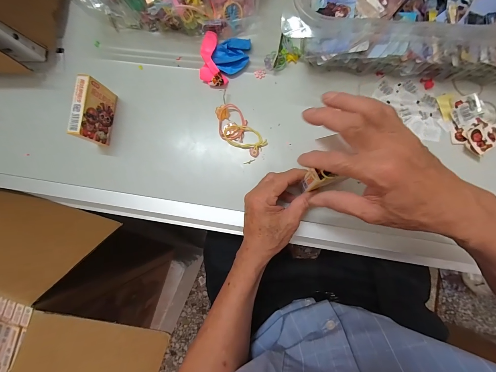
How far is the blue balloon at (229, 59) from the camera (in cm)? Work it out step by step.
Edges: (211, 56), (249, 56)
Physical size ≈ 6.2 cm
Apparent size = 249 − 211 = 38 px
Focal length ≈ 230 px
Depth = focal length × physical size ÷ apparent size = 230 × 6.2 ÷ 38 = 37.5 cm
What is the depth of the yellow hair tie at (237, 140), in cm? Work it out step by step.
Edges: (224, 127), (261, 148)
Physical size ≈ 7.1 cm
Apparent size = √((261 − 224)² + (148 − 127)²) = 43 px
Depth = focal length × physical size ÷ apparent size = 230 × 7.1 ÷ 43 = 38.0 cm
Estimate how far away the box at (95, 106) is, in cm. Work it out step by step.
Edges: (93, 77), (81, 138)
Physical size ≈ 9.7 cm
Apparent size = √((93 − 81)² + (138 − 77)²) = 62 px
Depth = focal length × physical size ÷ apparent size = 230 × 9.7 ÷ 62 = 36.0 cm
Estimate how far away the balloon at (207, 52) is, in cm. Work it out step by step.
Edges: (206, 31), (219, 86)
Physical size ≈ 9.3 cm
Apparent size = √((219 − 206)² + (86 − 31)²) = 57 px
Depth = focal length × physical size ÷ apparent size = 230 × 9.3 ÷ 57 = 37.5 cm
